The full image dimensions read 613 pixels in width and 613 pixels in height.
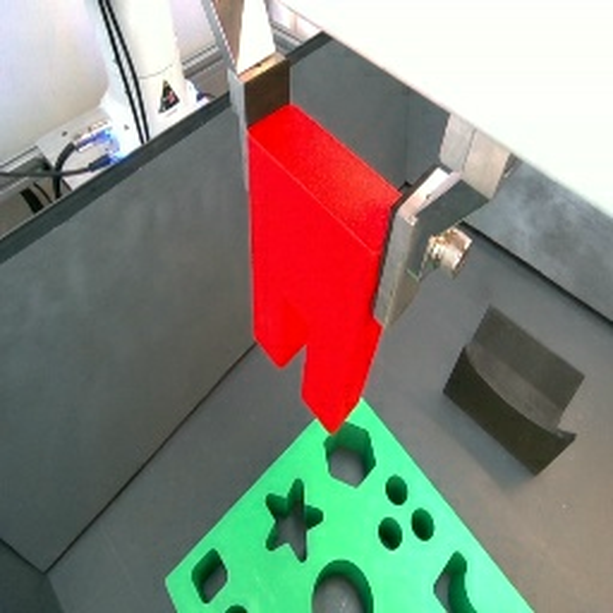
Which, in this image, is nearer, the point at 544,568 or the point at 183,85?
the point at 544,568

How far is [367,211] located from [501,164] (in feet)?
0.15

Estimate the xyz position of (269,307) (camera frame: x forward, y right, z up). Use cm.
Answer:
(19.2, -1.5, 0.1)

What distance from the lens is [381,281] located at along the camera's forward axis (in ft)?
0.41

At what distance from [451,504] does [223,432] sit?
0.26 m

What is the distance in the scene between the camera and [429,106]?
630 mm

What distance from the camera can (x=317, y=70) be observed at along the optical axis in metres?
0.55

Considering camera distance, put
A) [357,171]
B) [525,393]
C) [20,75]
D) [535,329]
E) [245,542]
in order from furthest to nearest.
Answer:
[20,75] > [535,329] > [525,393] > [245,542] > [357,171]

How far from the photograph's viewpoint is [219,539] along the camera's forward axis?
0.34 meters

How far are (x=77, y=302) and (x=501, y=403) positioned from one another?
17.92 inches

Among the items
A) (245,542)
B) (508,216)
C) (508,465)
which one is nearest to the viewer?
(245,542)

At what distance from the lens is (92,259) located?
1.276ft

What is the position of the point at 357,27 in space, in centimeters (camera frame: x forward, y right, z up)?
(8.3, 1.3, 4.7)

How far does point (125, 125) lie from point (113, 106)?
0.165 feet

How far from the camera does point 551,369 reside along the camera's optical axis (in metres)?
0.45

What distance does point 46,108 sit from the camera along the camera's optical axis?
0.72 m

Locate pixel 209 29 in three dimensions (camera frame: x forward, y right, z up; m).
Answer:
(0.956, -0.230, 0.539)

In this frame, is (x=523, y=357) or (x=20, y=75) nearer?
(x=523, y=357)

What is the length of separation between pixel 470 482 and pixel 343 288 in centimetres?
36.1

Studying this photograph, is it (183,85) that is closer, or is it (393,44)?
(393,44)

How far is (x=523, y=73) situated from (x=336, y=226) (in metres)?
0.07

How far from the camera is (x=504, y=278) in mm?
555

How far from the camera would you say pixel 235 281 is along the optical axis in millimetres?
478
